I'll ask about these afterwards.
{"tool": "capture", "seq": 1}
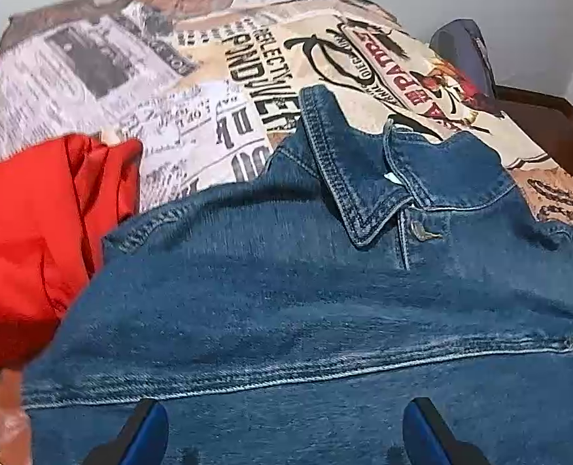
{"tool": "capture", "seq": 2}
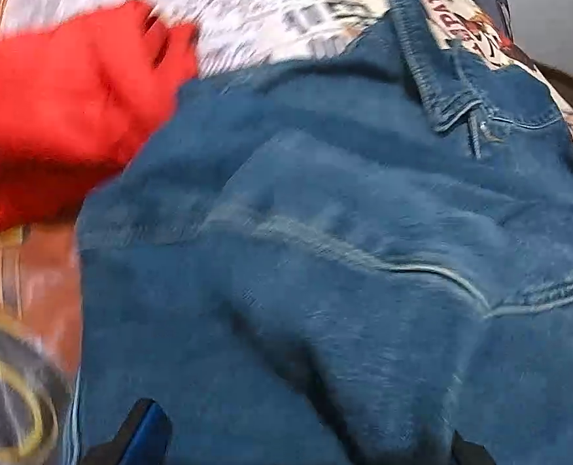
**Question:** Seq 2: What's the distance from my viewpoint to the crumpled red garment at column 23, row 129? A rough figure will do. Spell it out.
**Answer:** seven inches

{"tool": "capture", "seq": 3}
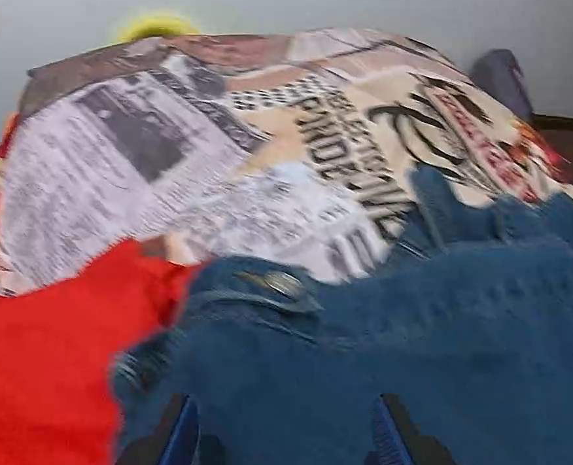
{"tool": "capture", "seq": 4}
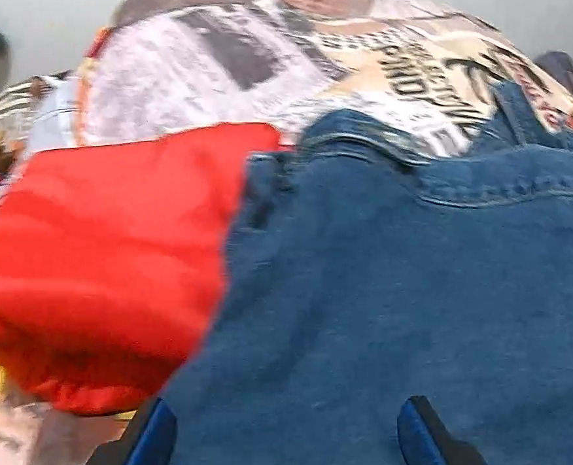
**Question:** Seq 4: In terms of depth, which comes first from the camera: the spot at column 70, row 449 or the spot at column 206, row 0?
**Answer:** the spot at column 70, row 449

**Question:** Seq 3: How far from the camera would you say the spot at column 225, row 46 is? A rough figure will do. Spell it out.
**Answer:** twenty-three inches

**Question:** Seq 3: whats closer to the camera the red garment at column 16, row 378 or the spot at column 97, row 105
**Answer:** the red garment at column 16, row 378

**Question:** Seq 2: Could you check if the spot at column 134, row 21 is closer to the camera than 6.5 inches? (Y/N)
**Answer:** N

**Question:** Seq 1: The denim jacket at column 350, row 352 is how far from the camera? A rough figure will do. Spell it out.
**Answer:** seven inches

